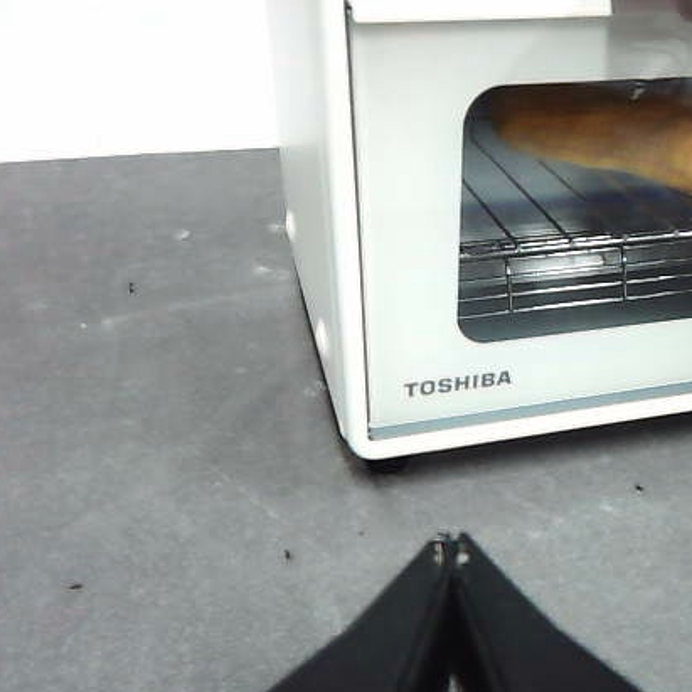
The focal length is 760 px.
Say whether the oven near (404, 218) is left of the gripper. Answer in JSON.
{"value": true}
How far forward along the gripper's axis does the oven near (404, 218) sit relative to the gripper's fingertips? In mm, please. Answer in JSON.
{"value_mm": 142}
